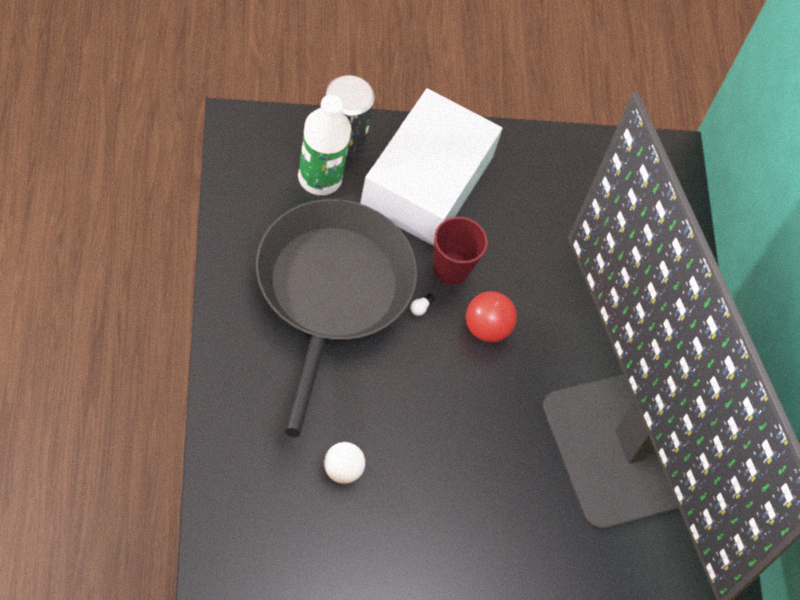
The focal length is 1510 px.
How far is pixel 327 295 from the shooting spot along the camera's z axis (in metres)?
2.258

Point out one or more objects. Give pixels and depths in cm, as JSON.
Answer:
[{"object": "box", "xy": [430, 165], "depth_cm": 230.0}, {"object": "bulb", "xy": [421, 304], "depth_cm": 224.9}]

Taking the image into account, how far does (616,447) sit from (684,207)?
495mm

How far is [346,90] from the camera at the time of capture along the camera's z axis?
7.589 ft

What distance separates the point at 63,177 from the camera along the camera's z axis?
3.144 meters

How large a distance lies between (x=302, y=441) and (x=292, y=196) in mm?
412

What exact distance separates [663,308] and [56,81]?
5.816 feet

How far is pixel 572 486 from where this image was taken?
216.3cm

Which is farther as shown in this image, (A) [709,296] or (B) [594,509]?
(B) [594,509]

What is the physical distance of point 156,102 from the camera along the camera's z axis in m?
3.266

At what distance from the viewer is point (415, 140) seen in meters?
2.318

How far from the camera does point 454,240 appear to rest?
7.535ft

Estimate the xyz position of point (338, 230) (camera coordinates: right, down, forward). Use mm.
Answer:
(-94, -107, 2315)

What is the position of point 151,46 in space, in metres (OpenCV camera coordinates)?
(-0.550, -0.561, 3.336)

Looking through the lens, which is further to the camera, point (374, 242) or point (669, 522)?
point (374, 242)

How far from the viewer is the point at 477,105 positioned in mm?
3377

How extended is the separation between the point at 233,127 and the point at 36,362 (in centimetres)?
81.0

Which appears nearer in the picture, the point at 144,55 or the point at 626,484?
the point at 626,484
